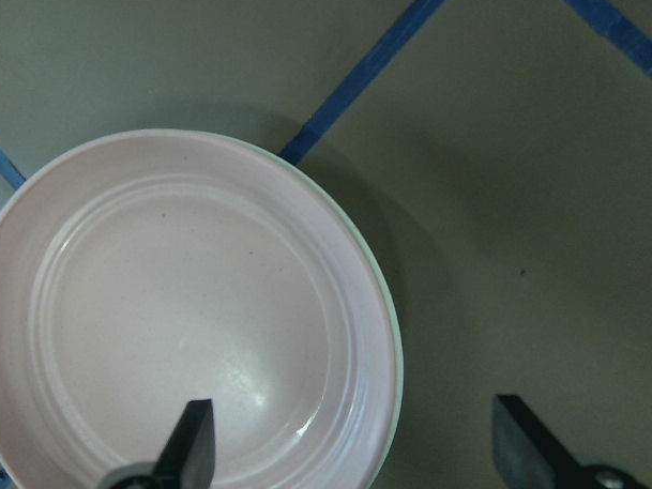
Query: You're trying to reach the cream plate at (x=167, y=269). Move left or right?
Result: left
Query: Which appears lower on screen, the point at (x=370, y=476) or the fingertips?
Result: the point at (x=370, y=476)
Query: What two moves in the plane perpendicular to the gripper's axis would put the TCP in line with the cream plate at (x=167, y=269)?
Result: left 8.5 centimetres, then up 3.1 centimetres
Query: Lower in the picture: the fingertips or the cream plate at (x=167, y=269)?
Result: the fingertips
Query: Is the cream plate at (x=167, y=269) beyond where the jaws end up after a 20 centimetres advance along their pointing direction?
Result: nope
